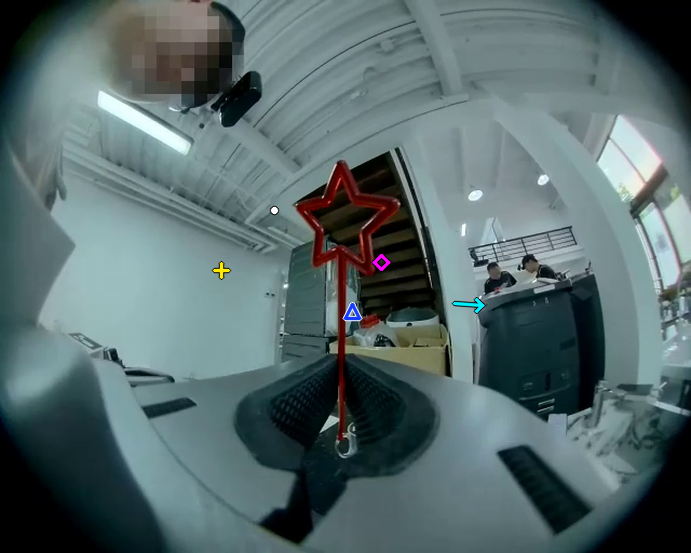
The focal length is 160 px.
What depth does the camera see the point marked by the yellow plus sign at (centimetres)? Approximately 231 centimeters.
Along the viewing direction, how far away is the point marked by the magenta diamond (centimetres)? Depth: 228 centimeters.
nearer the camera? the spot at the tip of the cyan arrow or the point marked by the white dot Going with the spot at the tip of the cyan arrow.
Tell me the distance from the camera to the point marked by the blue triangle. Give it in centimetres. Roughly 142 centimeters from the viewpoint.
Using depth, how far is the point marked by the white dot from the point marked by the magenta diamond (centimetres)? Looks like 163 centimeters.
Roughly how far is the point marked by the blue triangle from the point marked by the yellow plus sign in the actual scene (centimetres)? Best guess: 228 centimeters.
